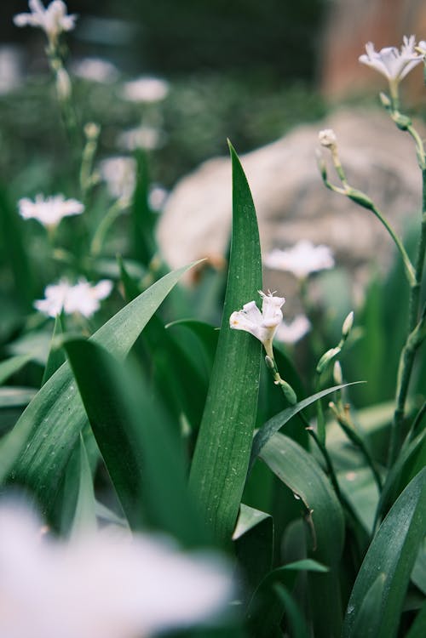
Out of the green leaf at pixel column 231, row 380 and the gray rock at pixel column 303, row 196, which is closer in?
The green leaf.
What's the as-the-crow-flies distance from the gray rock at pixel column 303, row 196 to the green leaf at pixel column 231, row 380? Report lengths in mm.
Roughly 624 millimetres.
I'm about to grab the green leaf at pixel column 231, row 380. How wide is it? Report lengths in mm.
Roughly 32 millimetres.
